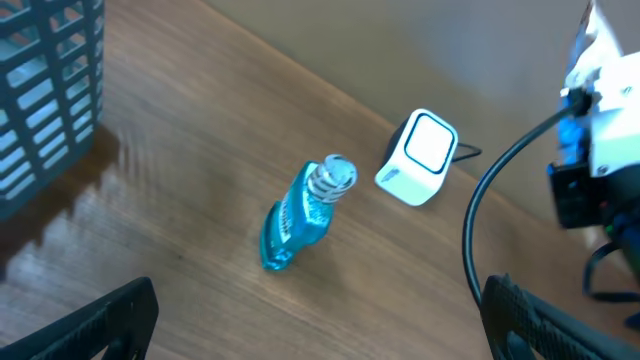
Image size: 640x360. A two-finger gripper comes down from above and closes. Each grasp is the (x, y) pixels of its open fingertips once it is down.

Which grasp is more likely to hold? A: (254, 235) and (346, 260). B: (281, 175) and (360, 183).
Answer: B

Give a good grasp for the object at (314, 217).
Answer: [[289, 172], [355, 205]]

